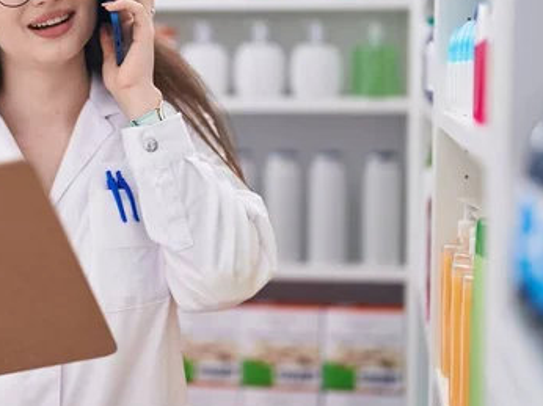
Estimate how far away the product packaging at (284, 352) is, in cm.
319.7
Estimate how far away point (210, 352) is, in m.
3.227
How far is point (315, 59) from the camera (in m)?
3.219
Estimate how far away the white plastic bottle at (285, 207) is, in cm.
324.8
